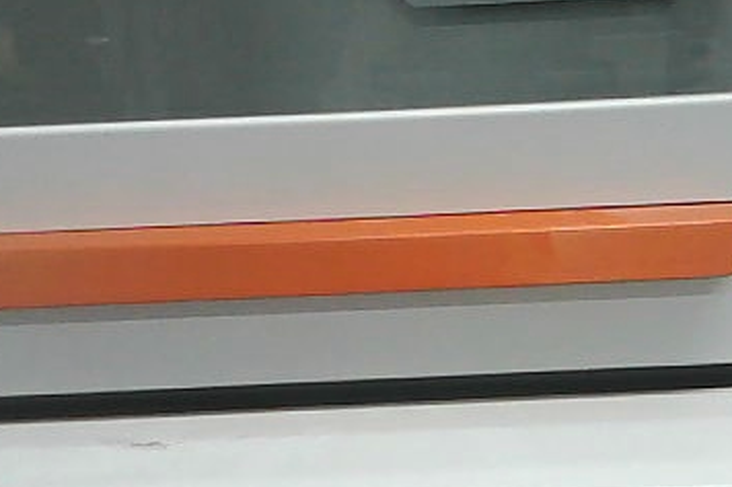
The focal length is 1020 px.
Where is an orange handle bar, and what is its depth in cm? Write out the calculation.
Pixel: (290, 257)
Edges: (292, 221), (296, 297)
Apparent size = √((296 − 292)² + (297 − 221)²) = 76 px
True size ≈ 2.9 cm
Distance = focal length × true size / apparent size = 1020 × 2.9 / 76 = 38.9 cm
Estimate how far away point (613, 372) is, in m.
0.422
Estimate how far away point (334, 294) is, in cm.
39.8
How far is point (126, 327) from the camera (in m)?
0.403
